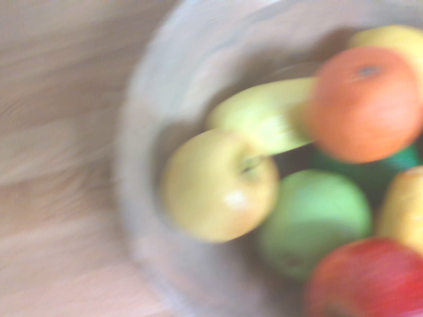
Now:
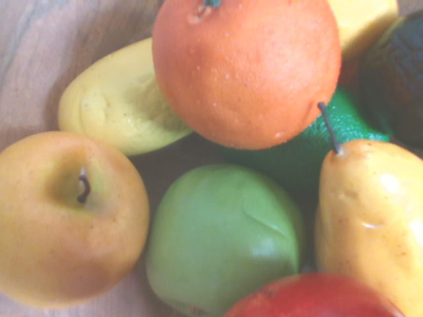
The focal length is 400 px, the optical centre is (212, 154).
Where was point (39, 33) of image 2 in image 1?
[212, 60]
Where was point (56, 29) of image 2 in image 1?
[224, 60]
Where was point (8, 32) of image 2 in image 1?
[192, 55]
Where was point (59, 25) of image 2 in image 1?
[226, 58]
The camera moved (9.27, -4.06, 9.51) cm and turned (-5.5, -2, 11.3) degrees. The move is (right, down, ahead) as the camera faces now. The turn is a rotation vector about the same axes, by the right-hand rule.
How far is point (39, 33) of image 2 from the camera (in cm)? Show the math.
Match in image 1: (212, 60)
Lens distortion: small
Without the rotation = (212, 60) rotated by (5.5, 2, -11.3) degrees = (203, 19)
Shift in x = 203 - 39 = 164 px
Pixels from centre = 203 - 212 = -9 px
Depth = (focal length × move right - pixels from centre × move ahead) / shift = (400 × 9.27 - (-9) × 9.51) / 164 = (3708 - (-85.59)) / 164 = 3793.59 / 164 = 23.1 cm
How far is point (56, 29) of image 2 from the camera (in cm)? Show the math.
Match in image 1: (224, 60)
Lens distortion: small
Without the rotation = (224, 60) rotated by (5.5, 2, -11.3) degrees = (215, 17)
Shift in x = 215 - 56 = 159 px
Pixels from centre = 215 - 212 = 3 px
Depth = (focal length × move right - pixels from centre × move ahead) / shift = (400 × 9.27 - 3 × 9.51) / 159 = (3708 - 28.53) / 159 = 3679.47 / 159 = 23.1 cm
